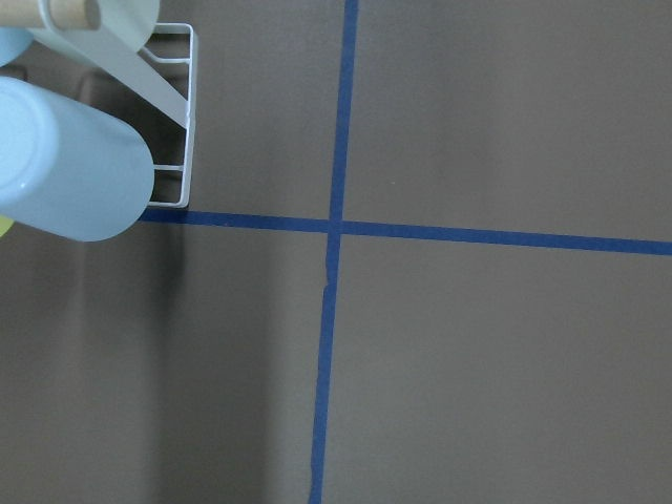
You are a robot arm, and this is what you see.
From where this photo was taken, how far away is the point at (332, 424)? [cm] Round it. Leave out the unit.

36

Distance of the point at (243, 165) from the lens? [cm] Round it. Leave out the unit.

36

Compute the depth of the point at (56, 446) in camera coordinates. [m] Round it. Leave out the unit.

0.36

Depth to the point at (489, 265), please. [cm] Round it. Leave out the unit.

36

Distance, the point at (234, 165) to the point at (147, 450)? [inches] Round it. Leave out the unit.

9

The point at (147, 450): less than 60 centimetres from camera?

Yep.

